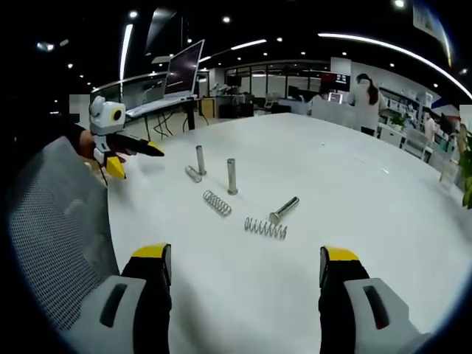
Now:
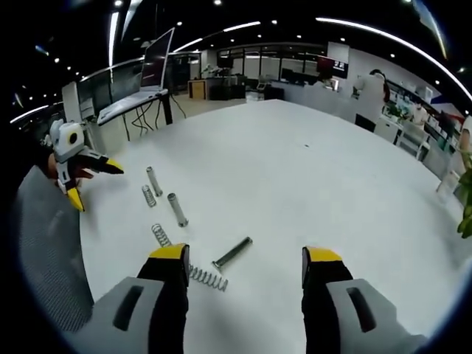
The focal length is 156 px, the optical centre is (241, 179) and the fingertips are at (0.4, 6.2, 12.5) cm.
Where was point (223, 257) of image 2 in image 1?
[281, 209]
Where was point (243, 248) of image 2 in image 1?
[293, 205]
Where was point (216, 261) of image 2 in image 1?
[275, 212]
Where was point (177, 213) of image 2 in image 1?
[231, 180]
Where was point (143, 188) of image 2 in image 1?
[186, 168]
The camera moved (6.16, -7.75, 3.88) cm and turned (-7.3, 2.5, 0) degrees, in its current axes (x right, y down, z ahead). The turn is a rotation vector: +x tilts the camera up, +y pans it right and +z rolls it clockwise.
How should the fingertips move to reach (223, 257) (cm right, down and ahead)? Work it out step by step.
Match in image 1: (281, 209)
Lens distortion: too large to triangulate
Depth ~ 17.0 cm
Right of the camera ~ -2.1 cm
Down from the camera ~ 9.3 cm
From the fingertips = (right, down, depth) - fingertips = (-2.1, 9.3, 17.0) - (0.4, 6.2, 12.5) = (-2.5, 3.1, 4.5) cm
Between the fingers? no
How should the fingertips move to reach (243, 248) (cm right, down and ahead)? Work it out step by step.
Match in image 1: (293, 205)
Lens distortion: small
Corrected for the turn = (293, 205) rotated by (7.3, -2.5, 0) degrees = (285, 185)
Disparity in y = 185 - 248 = -63 px
Pixels from centre = 185 - 179 = 6 px
Depth = (focal length * move down - pixels from centre * move ahead) / disparity = (156 * (-7.75) - 6 * 3.88) / (-63) = (-1209 - 23.28) / (-63) = -1232.28 / (-63) = 19.6 cm
Right of the camera ~ 0.3 cm
Down from the camera ~ 9.2 cm
From the fingertips = (right, down, depth) - fingertips = (0.3, 9.2, 19.6) - (0.4, 6.2, 12.5) = (-0.1, 3.0, 7.1) cm
Between the fingers? no
